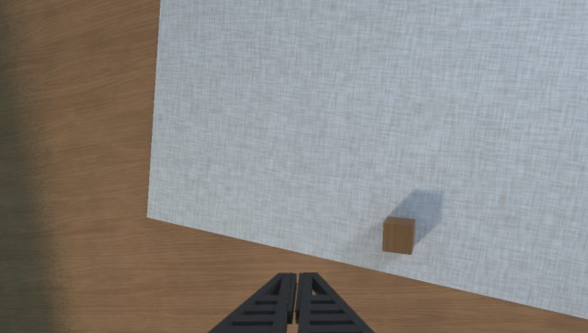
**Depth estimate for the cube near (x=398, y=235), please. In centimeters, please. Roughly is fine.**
32

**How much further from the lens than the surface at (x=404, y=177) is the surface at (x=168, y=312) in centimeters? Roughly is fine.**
11

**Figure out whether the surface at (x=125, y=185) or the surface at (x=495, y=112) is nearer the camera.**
surface at (x=495, y=112)

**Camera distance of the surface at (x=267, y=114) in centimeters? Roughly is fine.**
38

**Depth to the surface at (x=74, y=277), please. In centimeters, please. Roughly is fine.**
49

